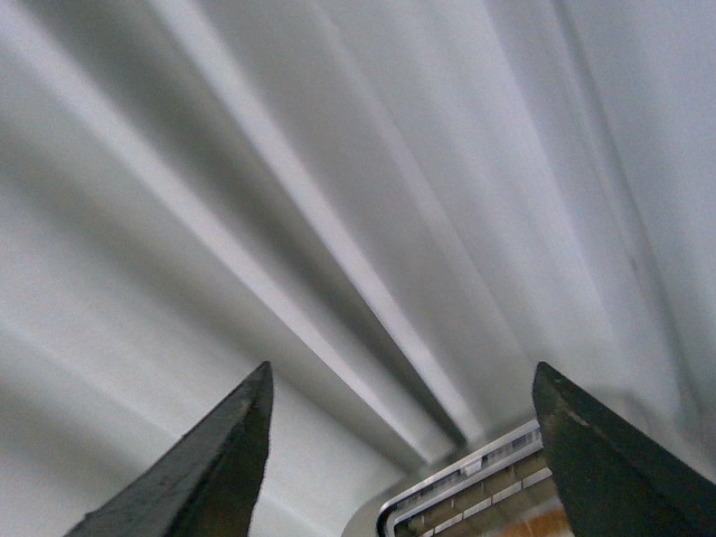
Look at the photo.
- Estimate depth: the point at (213, 255). (in m) Leave out the unit.
= 0.304
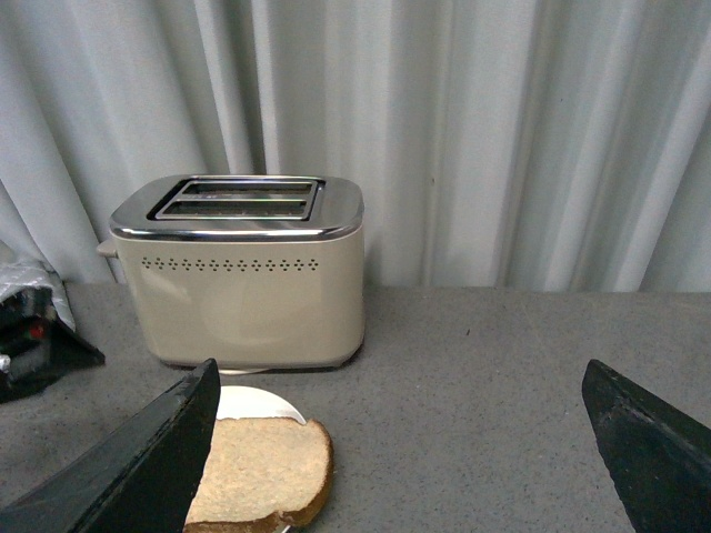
- Estimate depth: the point at (679, 349). (in m) Leave out the unit.
= 0.532
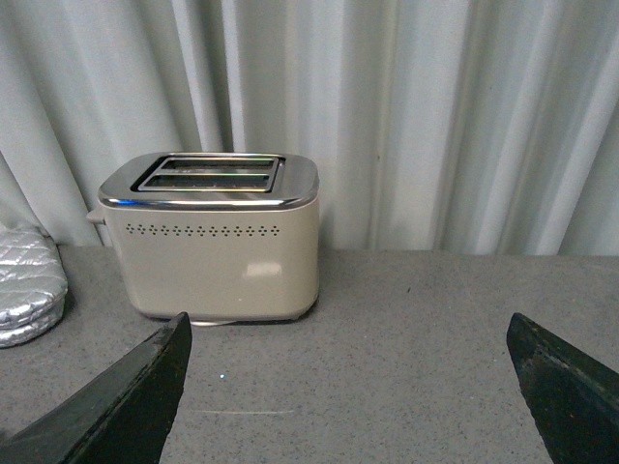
- Estimate depth: the point at (544, 20). (in m) Leave out the unit.
= 0.472
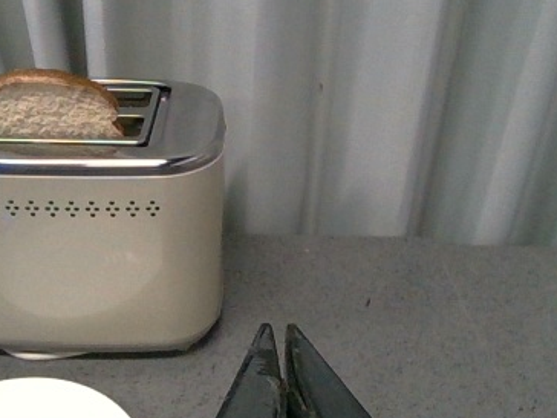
- Estimate depth: the toaster @ (51, 244). (in m) Leave out the unit.
= 0.406
